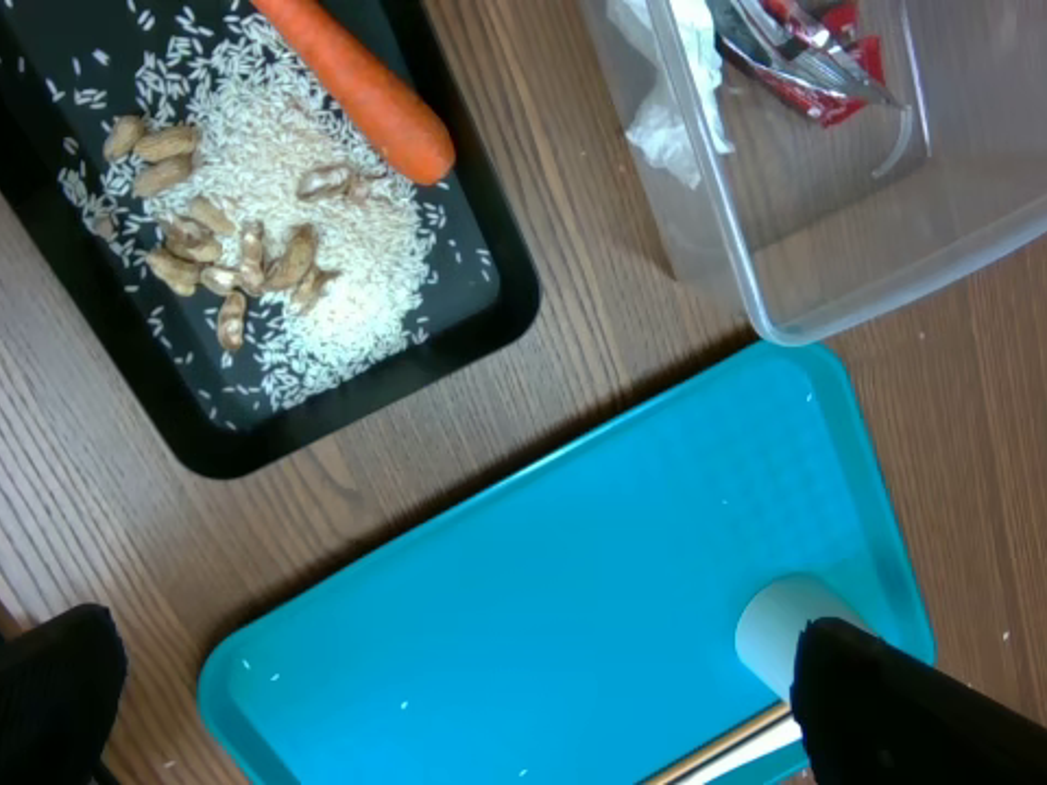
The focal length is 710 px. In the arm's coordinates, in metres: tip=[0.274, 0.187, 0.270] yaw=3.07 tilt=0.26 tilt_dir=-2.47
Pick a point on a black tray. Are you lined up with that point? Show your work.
Black tray: at (227, 437)
Where the gripper would land: (353, 313)
Offset right in the image: about -0.065 m
Offset up in the image: about -0.063 m
Image right, in the arm's axes = (cos(yaw), sin(yaw)) = (cos(3.07), sin(3.07)) = (-0.997, 0.072)
Image up, in the arm's axes = (-sin(yaw), cos(yaw)) = (-0.072, -0.997)
Move = offset right * image right + offset up * image up = -0.065 * (-0.997, 0.072) + (-0.063) * (-0.072, -0.997) = (0.069, 0.058) m
Target = tip + move = (0.274, 0.187) + (0.069, 0.058) = (0.343, 0.245) m
Length of the move = sqrt(0.069^2 + 0.058^2) = 0.090 m
Lined up (within 0.02 m)? 0.090 >= 0.02, so no
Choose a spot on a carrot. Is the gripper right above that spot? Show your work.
Carrot: at (402, 127)
Where the gripper would land: (353, 313)
Offset right in the image: about 0.023 m
Offset up in the image: about 0.086 m
Image right, in the arm's axes = (cos(yaw), sin(yaw)) = (cos(3.07), sin(3.07)) = (-0.997, 0.072)
Image up, in the arm's axes = (-sin(yaw), cos(yaw)) = (-0.072, -0.997)
Move = offset right * image right + offset up * image up = 0.023 * (-0.997, 0.072) + 0.086 * (-0.072, -0.997) = (-0.029, -0.084) m
Target = tip + move = (0.274, 0.187) + (-0.029, -0.084) = (0.245, 0.103) m
Length of the move = sqrt((-0.029)^2 + (-0.084)^2) = 0.089 m
Lined up (within 0.02 m)? 0.089 >= 0.02, so no
